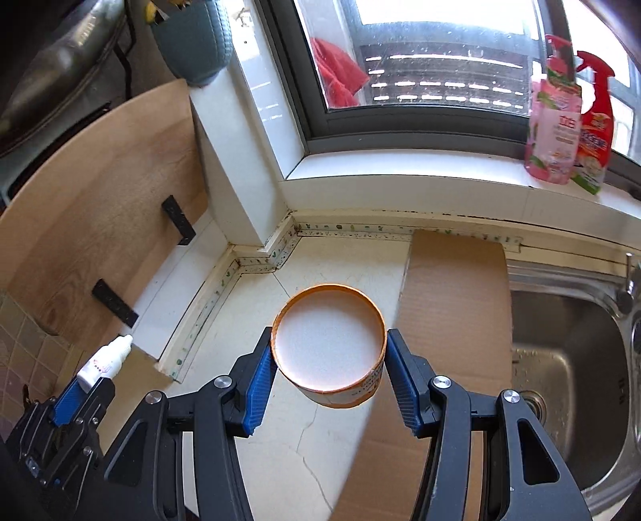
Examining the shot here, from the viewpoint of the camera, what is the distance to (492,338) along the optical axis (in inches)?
10.36

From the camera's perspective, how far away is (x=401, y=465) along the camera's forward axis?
205 millimetres

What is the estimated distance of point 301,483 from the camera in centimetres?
21.6

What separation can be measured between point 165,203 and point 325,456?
406 millimetres

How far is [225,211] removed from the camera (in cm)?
42.3

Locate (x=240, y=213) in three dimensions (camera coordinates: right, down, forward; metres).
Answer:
(-0.154, -0.107, 0.420)

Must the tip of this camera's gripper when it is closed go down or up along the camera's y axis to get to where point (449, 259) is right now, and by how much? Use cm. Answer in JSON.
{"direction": "up", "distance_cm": 5.8}

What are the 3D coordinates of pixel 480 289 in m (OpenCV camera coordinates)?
(0.222, 0.023, 0.308)

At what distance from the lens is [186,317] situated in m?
0.395

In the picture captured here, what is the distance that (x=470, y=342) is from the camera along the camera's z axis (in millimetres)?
269

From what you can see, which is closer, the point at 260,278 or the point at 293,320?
the point at 293,320

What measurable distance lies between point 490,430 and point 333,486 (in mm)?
246

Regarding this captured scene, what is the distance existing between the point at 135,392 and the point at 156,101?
0.504 meters

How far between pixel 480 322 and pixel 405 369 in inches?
10.33

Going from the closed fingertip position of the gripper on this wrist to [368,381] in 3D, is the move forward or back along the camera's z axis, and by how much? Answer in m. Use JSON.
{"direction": "back", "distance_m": 0.028}

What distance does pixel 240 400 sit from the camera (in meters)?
0.072

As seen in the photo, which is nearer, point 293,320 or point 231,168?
point 293,320

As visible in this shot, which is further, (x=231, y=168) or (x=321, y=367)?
(x=231, y=168)

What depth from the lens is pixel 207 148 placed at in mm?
336

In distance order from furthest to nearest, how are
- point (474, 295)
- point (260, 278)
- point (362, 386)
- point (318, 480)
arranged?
point (260, 278)
point (474, 295)
point (318, 480)
point (362, 386)

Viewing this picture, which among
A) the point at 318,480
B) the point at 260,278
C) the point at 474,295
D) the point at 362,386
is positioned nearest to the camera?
the point at 362,386

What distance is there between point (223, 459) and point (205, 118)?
0.426m

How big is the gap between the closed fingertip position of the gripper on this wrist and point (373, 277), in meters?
0.272

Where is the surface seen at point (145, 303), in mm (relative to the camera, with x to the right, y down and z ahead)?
(-304, 51, 334)

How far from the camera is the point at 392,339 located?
10.7cm

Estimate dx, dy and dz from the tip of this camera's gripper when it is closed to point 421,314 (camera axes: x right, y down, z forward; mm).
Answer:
(125, 18, 181)

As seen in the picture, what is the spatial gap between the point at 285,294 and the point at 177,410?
13.75 inches
